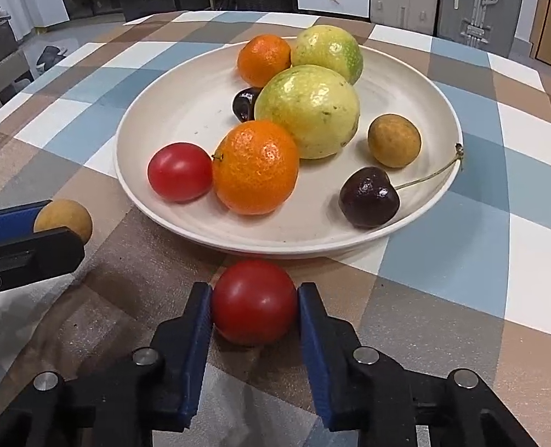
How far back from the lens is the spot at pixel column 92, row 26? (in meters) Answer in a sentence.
The spot at pixel column 92, row 26 has a depth from the camera of 2.000 m.
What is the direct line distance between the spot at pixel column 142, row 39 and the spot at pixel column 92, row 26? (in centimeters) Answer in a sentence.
The actual distance between the spot at pixel column 142, row 39 and the spot at pixel column 92, row 26 is close to 244.9 cm.
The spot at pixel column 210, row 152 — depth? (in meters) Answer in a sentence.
In this image, the depth of the spot at pixel column 210, row 152 is roughly 0.192 m.
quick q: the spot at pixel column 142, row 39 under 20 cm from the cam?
no
